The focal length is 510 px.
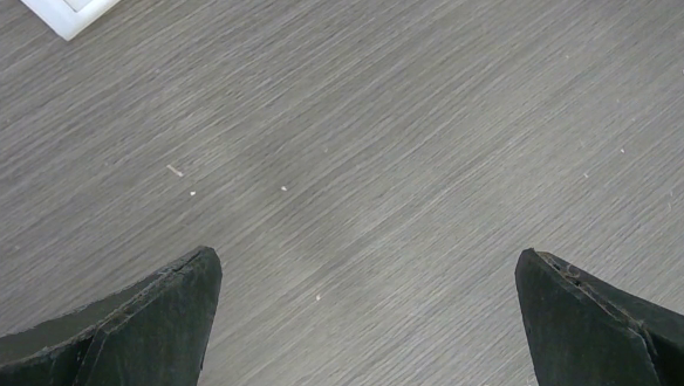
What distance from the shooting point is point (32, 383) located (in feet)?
0.23

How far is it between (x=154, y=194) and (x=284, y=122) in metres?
0.09

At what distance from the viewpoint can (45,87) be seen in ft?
1.05

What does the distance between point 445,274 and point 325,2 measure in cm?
19.7

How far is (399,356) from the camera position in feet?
1.08

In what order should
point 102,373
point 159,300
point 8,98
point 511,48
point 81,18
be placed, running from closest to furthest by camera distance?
1. point 102,373
2. point 159,300
3. point 81,18
4. point 8,98
5. point 511,48

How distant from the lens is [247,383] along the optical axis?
0.32 metres

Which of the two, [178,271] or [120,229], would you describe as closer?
[178,271]

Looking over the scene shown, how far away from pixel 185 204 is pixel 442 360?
0.637 ft

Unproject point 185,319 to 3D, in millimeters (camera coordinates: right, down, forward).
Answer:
(-37, 30, 123)

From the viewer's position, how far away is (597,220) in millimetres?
345

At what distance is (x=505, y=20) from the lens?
34.6 centimetres

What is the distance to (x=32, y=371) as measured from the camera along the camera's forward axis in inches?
2.74

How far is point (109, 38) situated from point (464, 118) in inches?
9.11

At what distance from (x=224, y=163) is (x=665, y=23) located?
13.15 inches

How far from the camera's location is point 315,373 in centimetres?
32.4

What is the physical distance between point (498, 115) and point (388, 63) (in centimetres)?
8.4

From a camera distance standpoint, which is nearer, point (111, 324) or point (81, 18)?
point (111, 324)

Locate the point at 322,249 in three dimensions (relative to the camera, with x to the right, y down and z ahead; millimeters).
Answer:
(-12, 37, 329)

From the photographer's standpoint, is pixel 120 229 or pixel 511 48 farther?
pixel 511 48

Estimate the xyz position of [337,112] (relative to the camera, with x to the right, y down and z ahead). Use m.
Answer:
(-0.002, -0.052, 0.333)

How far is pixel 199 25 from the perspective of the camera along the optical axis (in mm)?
329

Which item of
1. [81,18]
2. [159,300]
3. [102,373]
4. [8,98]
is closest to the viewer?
[102,373]
